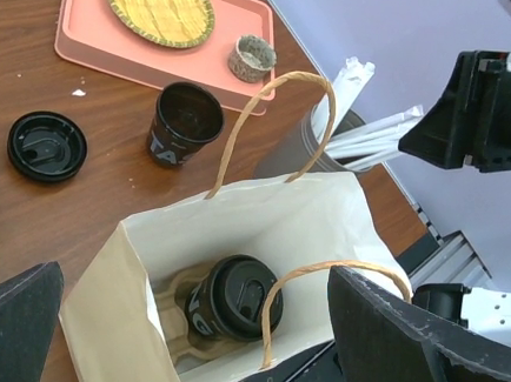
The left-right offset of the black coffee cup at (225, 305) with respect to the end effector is 1.6 centimetres right.
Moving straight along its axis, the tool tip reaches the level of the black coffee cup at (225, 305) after 13.7 centimetres.
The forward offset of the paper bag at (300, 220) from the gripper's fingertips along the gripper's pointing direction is 19.5 centimetres.
